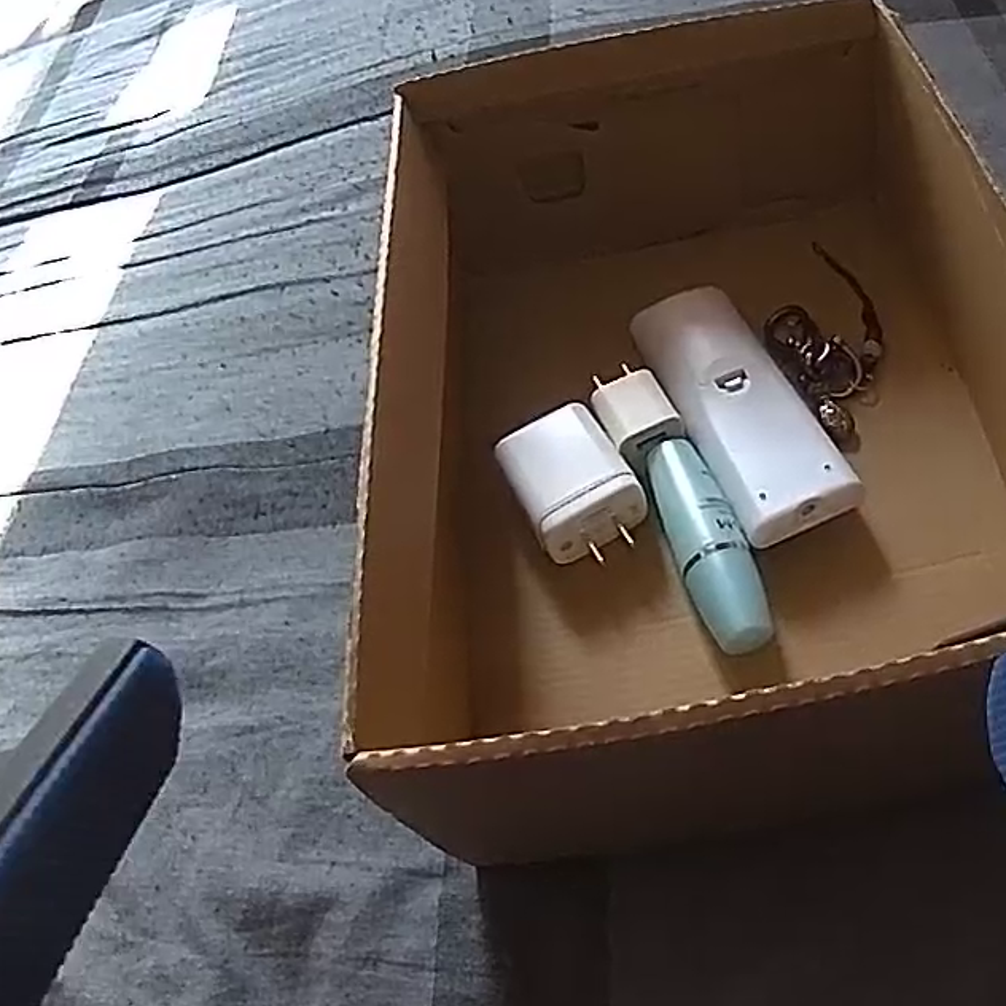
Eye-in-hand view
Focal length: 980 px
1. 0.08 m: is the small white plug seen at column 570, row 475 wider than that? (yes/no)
no
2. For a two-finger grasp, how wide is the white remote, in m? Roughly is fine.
0.04
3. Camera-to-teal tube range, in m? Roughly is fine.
0.33
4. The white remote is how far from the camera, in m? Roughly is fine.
0.36
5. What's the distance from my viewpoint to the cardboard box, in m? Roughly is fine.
0.34
